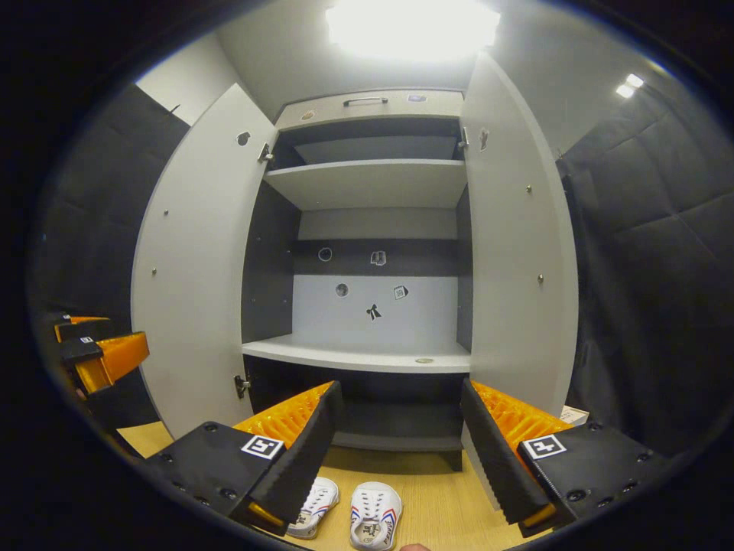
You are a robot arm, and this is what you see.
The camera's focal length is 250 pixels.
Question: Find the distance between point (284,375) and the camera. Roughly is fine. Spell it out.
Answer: Six hundred twenty-one millimetres

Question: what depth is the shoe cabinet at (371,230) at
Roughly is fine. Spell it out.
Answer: Seven hundred thirty-eight millimetres

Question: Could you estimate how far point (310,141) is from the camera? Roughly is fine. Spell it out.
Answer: Five hundred eighty-eight millimetres

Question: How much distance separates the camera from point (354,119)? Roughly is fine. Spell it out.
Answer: Four hundred eighty-eight millimetres

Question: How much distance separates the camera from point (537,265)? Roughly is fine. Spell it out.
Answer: One hundred sixty-nine millimetres

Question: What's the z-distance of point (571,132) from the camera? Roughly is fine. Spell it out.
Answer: Seven hundred sixty millimetres

